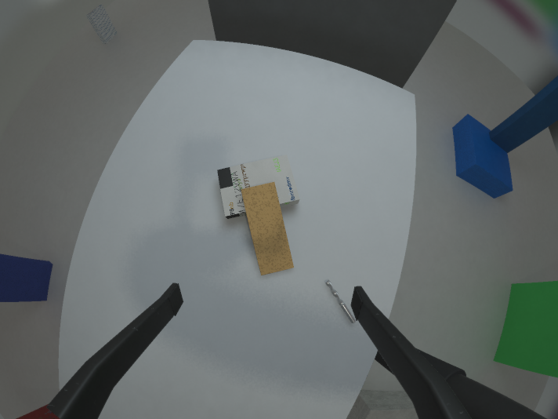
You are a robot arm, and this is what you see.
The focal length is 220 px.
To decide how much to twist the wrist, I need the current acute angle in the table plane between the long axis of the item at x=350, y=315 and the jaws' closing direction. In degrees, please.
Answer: 57°
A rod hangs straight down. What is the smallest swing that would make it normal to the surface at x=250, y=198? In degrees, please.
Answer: 14°
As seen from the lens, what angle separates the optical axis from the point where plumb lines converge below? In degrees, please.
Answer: 15°
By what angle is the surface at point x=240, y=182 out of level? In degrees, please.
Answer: 0°
